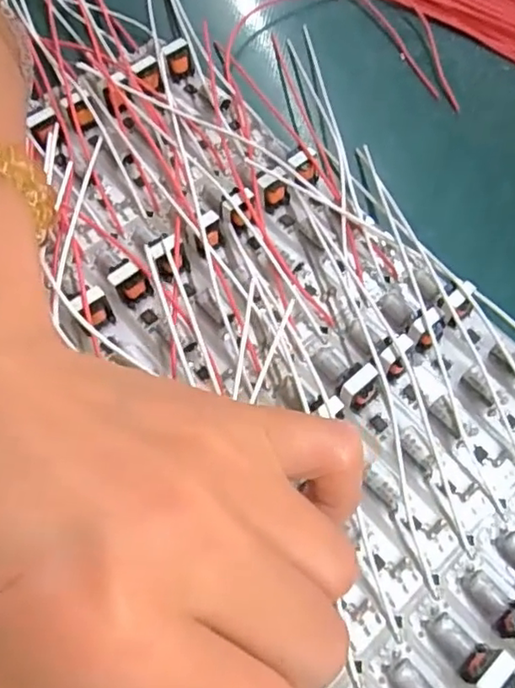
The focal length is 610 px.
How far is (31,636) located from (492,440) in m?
0.14

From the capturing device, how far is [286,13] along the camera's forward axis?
0.919 feet

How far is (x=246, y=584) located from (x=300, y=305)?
10.3 cm

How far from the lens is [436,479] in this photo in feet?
0.59

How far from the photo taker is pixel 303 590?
128 mm

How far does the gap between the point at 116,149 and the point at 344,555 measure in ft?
0.55

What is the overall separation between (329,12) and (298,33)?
0.077 ft

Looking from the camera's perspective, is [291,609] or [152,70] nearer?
[291,609]

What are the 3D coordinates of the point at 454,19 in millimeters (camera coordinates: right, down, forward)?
(94, -154, 273)

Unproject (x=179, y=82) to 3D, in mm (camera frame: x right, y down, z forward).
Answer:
(-32, -110, 254)

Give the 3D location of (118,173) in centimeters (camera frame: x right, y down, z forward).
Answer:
(-5.1, -6.4, 23.2)

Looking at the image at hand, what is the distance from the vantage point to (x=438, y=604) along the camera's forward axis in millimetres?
164

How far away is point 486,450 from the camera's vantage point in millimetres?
181

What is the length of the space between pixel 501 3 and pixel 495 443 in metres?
0.22

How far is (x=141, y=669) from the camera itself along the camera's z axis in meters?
0.10

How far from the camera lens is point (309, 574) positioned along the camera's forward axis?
0.431 feet

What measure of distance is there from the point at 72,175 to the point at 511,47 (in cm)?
20.4

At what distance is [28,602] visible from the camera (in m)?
0.10

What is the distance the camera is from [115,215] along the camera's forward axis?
0.738ft
